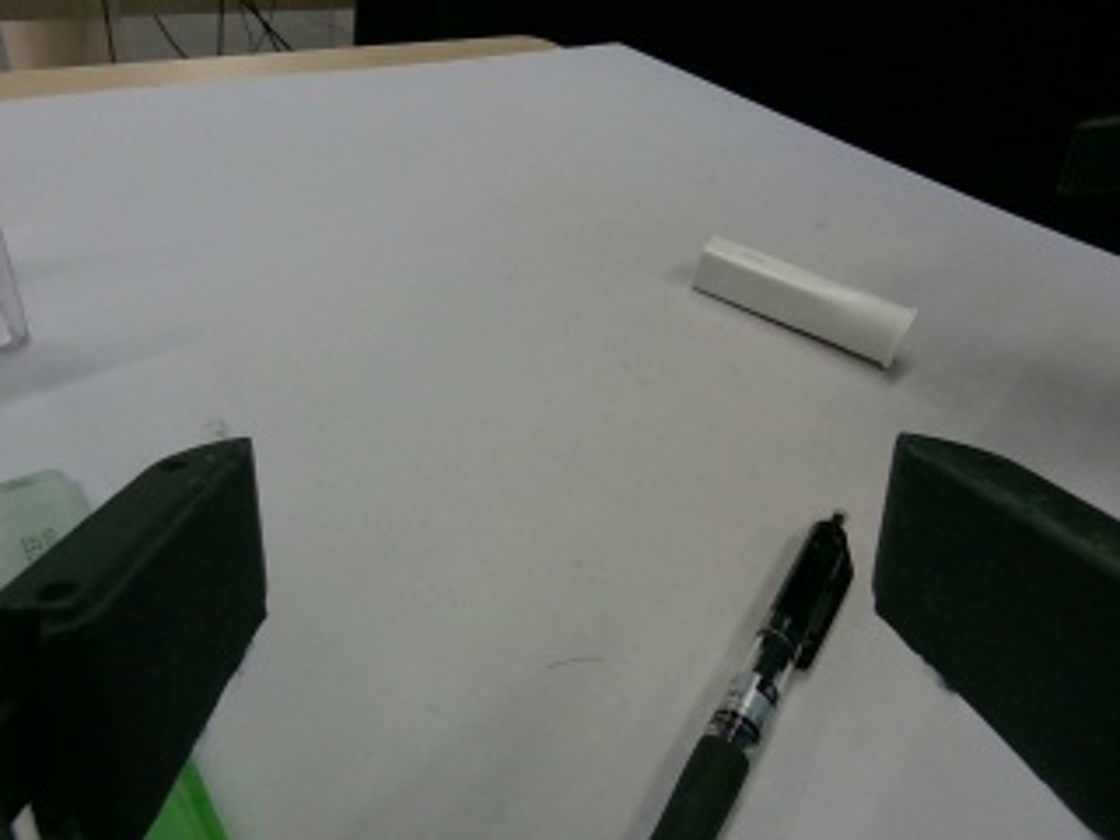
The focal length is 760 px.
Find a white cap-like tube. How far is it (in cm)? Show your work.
Position in the image: (743, 278)
Edges: (702, 264), (902, 338)
Size in pixels = √((902 − 702)² + (338 − 264)²) = 213 px
Physical size ≈ 8.6 cm
Depth = focal length × physical size ÷ size in pixels = 760 × 8.6 ÷ 213 = 30.7 cm
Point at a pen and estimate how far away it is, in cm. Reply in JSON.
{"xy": [785, 642], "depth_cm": 18.9}
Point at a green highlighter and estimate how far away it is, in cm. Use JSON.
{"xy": [29, 509], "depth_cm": 17.6}
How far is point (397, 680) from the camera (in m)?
0.17
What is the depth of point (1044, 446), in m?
0.29
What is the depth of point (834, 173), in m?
0.50
